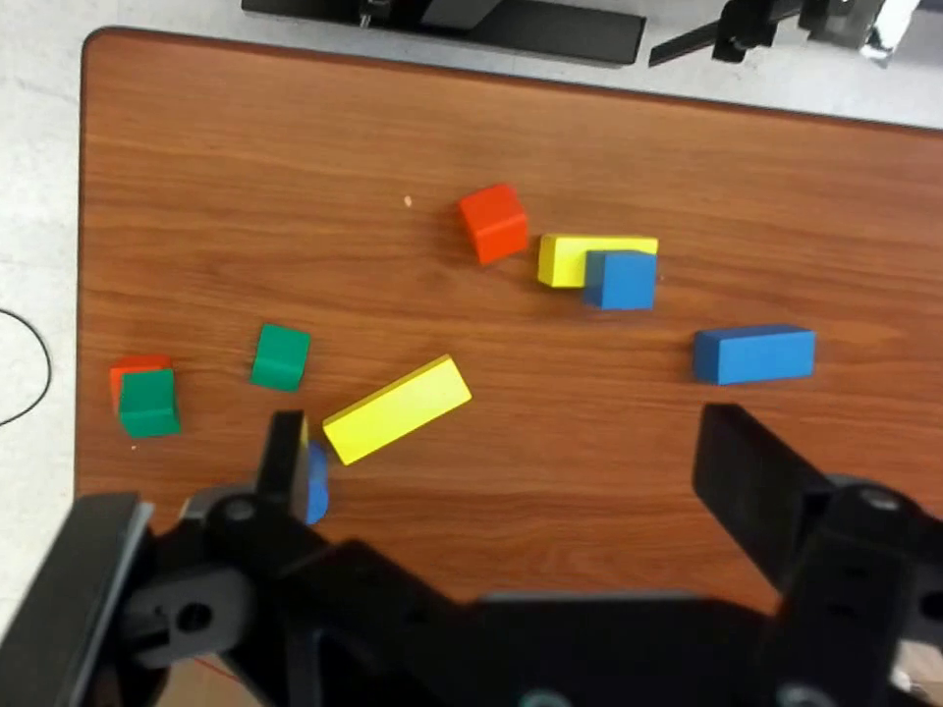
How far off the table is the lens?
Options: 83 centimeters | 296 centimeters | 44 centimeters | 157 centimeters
44 centimeters
